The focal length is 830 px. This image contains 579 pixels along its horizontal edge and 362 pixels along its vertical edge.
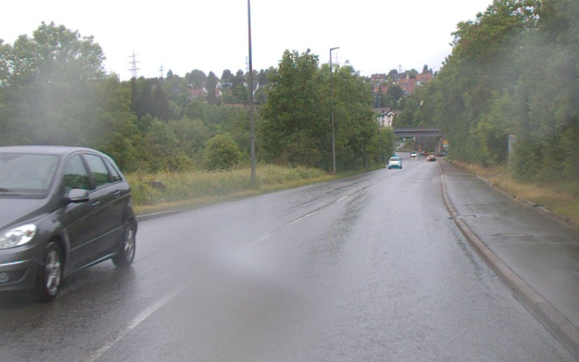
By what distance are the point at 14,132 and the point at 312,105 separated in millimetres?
22648

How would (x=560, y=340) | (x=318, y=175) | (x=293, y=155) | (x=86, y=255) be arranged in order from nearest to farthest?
(x=560, y=340)
(x=86, y=255)
(x=318, y=175)
(x=293, y=155)

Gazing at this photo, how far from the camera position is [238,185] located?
116 feet

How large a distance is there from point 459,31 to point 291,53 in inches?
584

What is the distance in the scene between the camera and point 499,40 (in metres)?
58.2

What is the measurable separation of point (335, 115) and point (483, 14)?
1519 centimetres

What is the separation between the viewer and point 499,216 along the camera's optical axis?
65.9ft

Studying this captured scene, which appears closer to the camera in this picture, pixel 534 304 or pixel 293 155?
pixel 534 304

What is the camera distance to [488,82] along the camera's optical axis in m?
59.5

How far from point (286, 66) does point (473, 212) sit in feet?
156

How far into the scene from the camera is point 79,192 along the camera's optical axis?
32.5ft

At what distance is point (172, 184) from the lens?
28.0m

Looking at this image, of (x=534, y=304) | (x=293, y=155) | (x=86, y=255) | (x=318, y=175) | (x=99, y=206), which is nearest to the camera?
(x=534, y=304)

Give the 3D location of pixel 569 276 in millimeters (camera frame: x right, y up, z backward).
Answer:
(3389, -1104, -9937)

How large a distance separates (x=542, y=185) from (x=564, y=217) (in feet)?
33.4

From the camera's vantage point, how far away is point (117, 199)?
1098cm

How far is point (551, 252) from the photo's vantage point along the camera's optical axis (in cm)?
1203

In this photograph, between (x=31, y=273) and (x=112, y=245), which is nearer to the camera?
(x=31, y=273)

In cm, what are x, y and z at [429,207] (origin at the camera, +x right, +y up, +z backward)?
(412, -73, -2427)

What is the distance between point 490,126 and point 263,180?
18168 millimetres

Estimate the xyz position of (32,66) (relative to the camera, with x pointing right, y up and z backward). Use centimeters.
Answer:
(-2087, 884, -6858)

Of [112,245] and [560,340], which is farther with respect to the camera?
[112,245]

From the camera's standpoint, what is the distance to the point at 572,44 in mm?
24320
